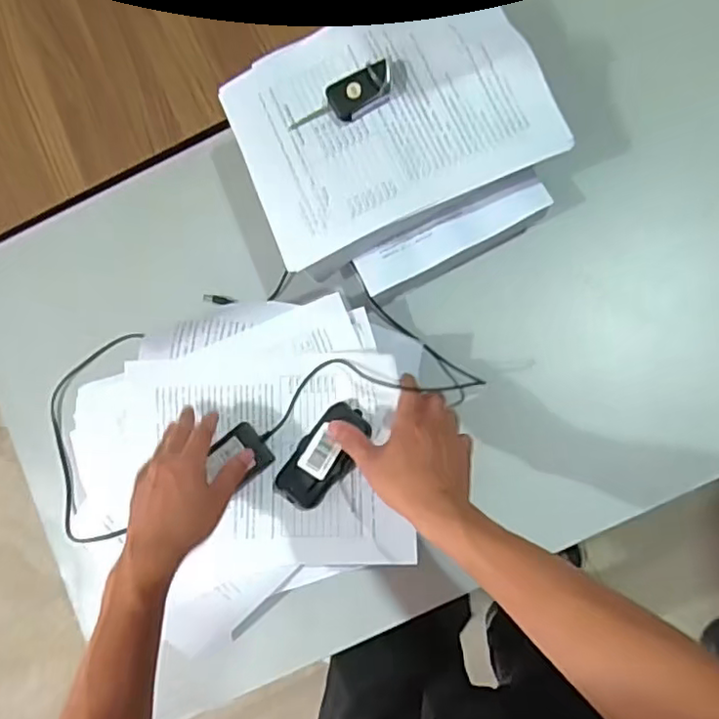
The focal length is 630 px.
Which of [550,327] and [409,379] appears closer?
[409,379]

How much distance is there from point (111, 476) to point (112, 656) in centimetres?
24.4

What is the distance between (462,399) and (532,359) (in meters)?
0.09

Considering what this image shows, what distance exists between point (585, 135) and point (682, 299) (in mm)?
208

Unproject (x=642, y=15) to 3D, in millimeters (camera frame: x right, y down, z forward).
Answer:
(313, -381, 698)

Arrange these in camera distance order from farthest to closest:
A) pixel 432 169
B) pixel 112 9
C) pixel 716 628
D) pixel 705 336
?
1. pixel 716 628
2. pixel 112 9
3. pixel 705 336
4. pixel 432 169

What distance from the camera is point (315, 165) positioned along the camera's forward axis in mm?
618

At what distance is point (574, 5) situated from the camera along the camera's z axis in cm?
69.9

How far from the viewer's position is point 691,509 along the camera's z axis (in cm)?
122.1

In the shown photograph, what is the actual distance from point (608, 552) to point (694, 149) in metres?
0.87

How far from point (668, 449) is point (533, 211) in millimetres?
281

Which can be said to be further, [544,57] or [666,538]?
[666,538]

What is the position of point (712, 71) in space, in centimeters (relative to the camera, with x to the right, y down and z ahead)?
(38.7, -31.6, 69.3)

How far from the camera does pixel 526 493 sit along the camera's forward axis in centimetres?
67.3

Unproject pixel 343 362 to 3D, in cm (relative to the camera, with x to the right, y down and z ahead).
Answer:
(-1.6, 0.3, 62.6)

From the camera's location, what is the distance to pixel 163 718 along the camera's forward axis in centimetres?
67.0

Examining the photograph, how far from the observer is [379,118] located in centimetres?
61.2

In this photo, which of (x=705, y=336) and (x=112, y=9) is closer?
(x=705, y=336)

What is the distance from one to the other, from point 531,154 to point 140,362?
436mm

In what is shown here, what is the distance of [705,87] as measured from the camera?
692mm

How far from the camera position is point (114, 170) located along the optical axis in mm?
763

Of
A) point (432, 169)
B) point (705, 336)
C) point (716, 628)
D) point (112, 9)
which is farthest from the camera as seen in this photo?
point (716, 628)

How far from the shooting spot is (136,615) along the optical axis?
1.490 feet
